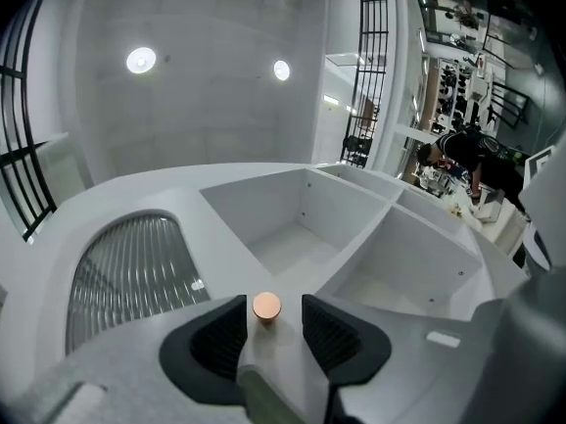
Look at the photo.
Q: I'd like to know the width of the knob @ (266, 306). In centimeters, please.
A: approx. 1.8 centimeters
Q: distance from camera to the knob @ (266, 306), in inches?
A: approx. 3.2 inches
